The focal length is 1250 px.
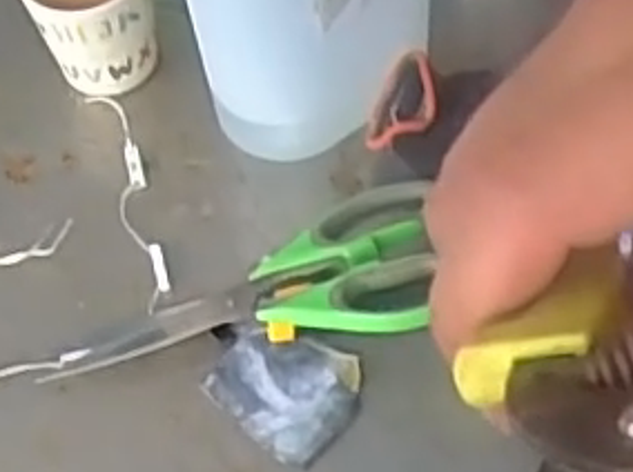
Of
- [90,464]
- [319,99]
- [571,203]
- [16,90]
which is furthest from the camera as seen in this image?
[16,90]

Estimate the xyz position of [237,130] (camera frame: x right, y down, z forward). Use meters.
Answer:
(-0.045, -0.060, 0.702)

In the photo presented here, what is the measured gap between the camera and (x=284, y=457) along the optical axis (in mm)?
611

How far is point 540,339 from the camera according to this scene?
0.18m

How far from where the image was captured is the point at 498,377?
0.19m

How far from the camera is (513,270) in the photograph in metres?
0.19

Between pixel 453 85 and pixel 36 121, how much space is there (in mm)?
248

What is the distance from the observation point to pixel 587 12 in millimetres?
214

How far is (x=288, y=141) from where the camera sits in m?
0.69

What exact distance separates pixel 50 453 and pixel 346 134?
0.773 feet

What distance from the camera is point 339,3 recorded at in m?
0.61

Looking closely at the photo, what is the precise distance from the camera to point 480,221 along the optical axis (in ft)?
0.63

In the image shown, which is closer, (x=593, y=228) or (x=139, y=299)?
(x=593, y=228)

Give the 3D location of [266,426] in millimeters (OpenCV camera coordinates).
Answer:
(-25, 93, 621)

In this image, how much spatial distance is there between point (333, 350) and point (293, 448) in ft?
0.18

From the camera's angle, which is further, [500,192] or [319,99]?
[319,99]

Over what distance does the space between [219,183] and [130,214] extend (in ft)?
0.18

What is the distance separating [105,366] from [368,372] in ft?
0.44

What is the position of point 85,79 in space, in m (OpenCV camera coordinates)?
(-0.137, -0.093, 0.733)

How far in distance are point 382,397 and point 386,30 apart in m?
0.19

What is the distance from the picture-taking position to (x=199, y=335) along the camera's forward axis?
25.23 inches

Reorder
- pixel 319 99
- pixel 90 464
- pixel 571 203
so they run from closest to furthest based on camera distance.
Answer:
1. pixel 571 203
2. pixel 90 464
3. pixel 319 99
